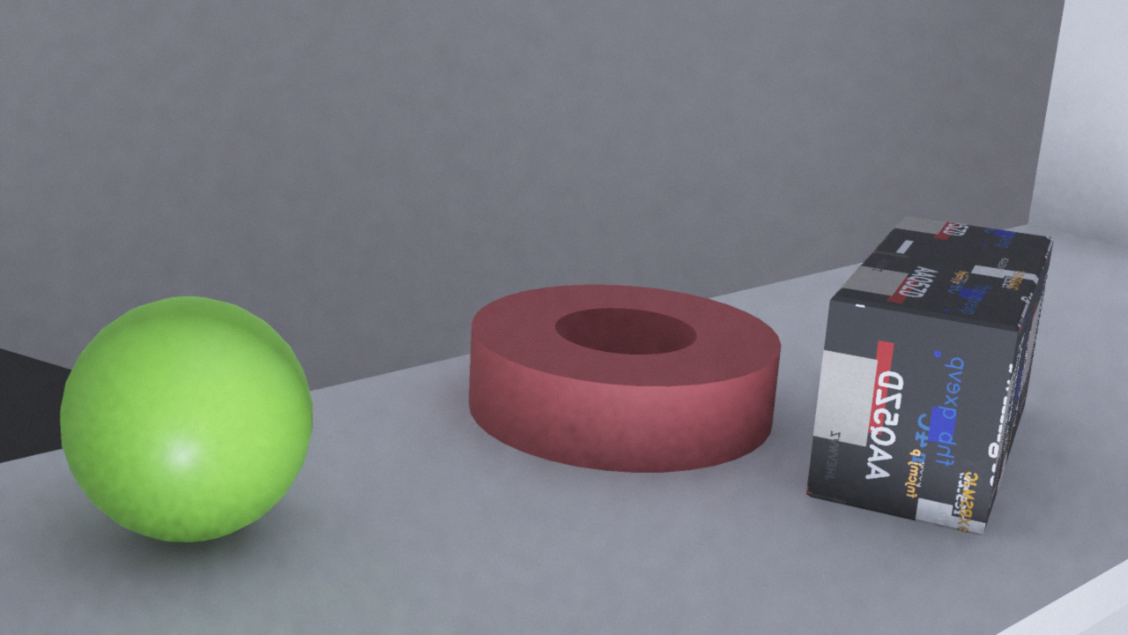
Measured from the camera, the point at (404,80) sits behind the point at (894,199) by 48.5 centimeters.
The straight-line distance between the box near (928,372) and the point at (894,199) is 249.5 centimeters.
Of the box near (928,372) and the point at (386,419), the shallower in depth is the box near (928,372).
